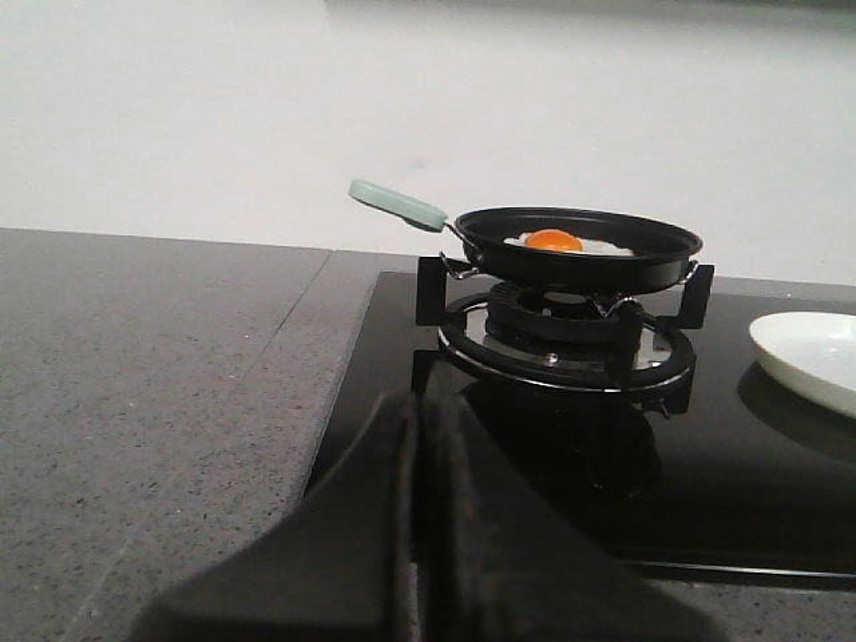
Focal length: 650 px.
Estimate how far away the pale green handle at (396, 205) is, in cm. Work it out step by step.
Physical size ≈ 6.3 cm
Edges: (350, 188), (446, 224)
Apparent size = √((446 − 350)² + (224 − 188)²) = 103 px
Depth = focal length × physical size ÷ apparent size = 650 × 6.3 ÷ 103 = 39.8 cm
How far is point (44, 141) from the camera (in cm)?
71.4
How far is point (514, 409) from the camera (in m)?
0.375
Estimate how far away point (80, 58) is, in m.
0.685
